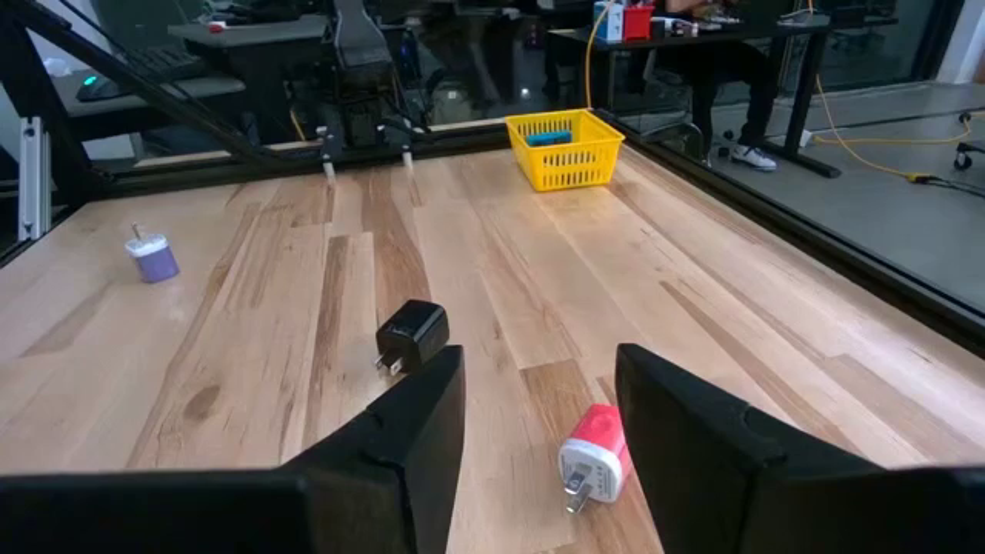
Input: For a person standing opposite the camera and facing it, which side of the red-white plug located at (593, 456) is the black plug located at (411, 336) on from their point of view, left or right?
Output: Right
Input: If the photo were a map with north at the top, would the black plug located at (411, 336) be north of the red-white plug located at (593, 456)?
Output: Yes
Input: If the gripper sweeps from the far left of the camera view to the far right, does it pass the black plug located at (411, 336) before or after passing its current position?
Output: Before
